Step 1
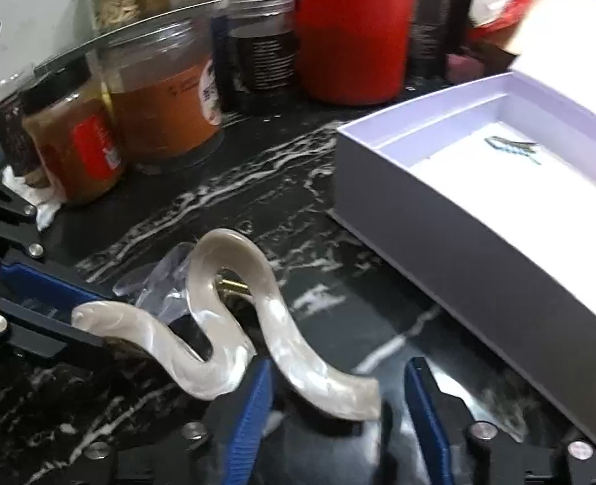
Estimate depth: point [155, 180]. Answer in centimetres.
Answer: around 24.2cm
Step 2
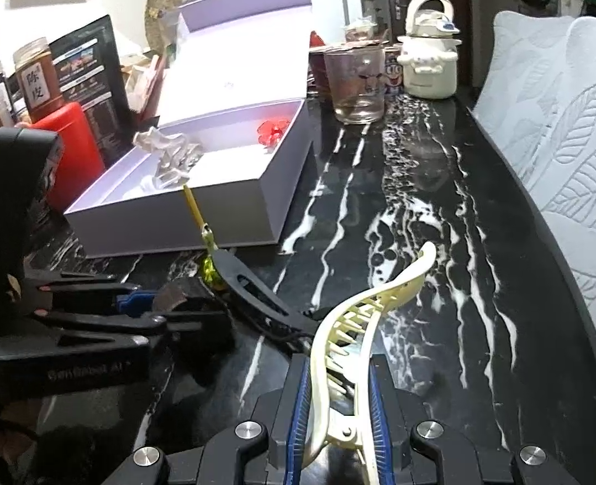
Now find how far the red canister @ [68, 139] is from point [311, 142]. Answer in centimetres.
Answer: around 33.5cm
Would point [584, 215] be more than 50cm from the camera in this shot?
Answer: no
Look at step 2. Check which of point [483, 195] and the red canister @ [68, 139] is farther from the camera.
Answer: the red canister @ [68, 139]
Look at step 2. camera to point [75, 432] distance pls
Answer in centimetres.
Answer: around 16.1cm
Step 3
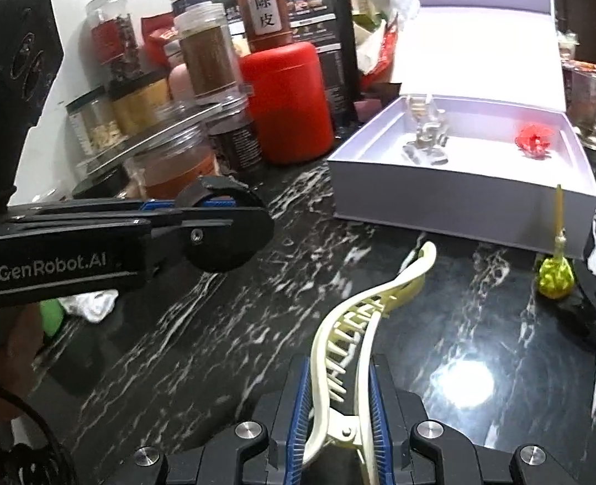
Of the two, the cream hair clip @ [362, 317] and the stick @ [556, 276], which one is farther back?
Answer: the stick
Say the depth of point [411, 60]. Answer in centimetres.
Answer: around 42.3cm
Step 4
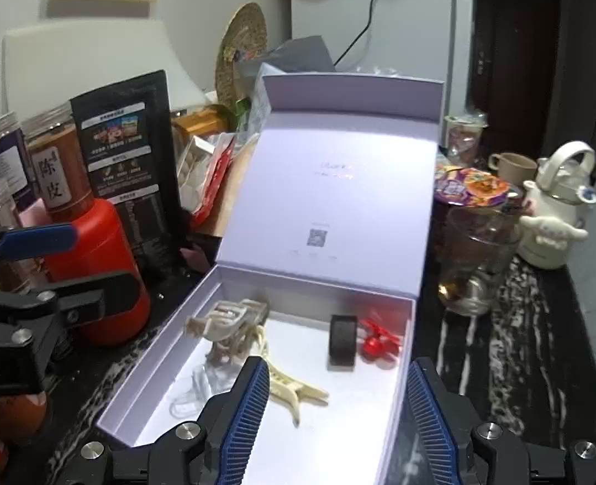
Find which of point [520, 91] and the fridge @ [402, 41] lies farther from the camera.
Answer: point [520, 91]
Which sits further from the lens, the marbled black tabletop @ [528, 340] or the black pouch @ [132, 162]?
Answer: the black pouch
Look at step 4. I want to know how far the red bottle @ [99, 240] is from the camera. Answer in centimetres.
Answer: around 30.3cm
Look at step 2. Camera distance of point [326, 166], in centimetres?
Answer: around 36.6cm
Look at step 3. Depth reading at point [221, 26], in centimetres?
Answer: around 31.3cm
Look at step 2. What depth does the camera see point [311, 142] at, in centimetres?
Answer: around 43.0cm
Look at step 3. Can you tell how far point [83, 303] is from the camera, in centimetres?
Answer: around 27.4cm
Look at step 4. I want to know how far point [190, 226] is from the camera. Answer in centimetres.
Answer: around 43.4cm
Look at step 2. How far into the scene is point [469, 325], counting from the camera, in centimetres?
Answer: around 17.5cm
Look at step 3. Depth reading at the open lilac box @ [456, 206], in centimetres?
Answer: around 23.9cm
